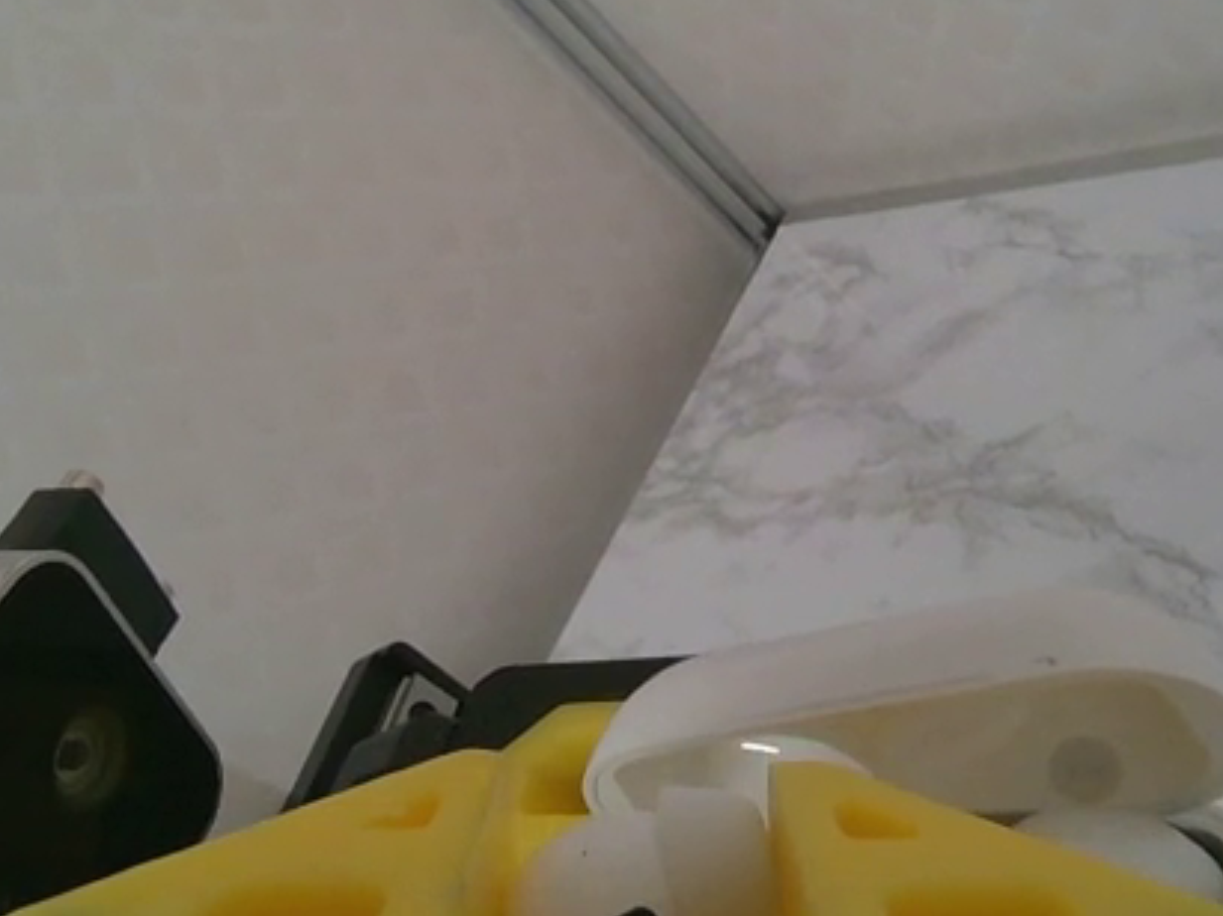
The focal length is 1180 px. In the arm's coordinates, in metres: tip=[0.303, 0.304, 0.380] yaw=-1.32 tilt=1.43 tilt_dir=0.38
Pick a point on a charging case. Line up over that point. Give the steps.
Charging case: pixel (1034, 700)
Where the gripper would land: (638, 811)
Offset right in the image: about 0.027 m
Offset up in the image: about 0.006 m
Image right, in the arm's axes = (cos(yaw), sin(yaw)) = (cos(-1.32), sin(-1.32)) = (0.248, -0.969)
Image up, in the arm's axes = (-sin(yaw), cos(yaw)) = (0.969, 0.248)
Move = offset right * image right + offset up * image up = 0.027 * (0.248, -0.969) + 0.006 * (0.969, 0.248) = (0.013, -0.025) m
Goal = tip + move = (0.303, 0.304) + (0.013, -0.025) = (0.316, 0.279) m
Distance to move = sqrt(0.013^2 + (-0.025)^2) = 0.028 m
Already lined up (within 0.02 m)? 0.028 >= 0.02, so no
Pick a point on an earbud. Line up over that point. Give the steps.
Earbud: pixel (1132, 840)
Where the gripper would land: (638, 811)
Offset right in the image: about 0.028 m
Offset up in the image: about 0.000 m
Image right, in the arm's axes = (cos(yaw), sin(yaw)) = (cos(-1.32), sin(-1.32)) = (0.248, -0.969)
Image up, in the arm's axes = (-sin(yaw), cos(yaw)) = (0.969, 0.248)
Move = offset right * image right + offset up * image up = 0.028 * (0.248, -0.969) + 0.000 * (0.969, 0.248) = (0.007, -0.027) m
Goal = tip + move = (0.303, 0.304) + (0.007, -0.027) = (0.310, 0.277) m
Distance to move = sqrt(0.007^2 + (-0.027)^2) = 0.028 m
Already lined up (within 0.02 m)? 0.028 >= 0.02, so no
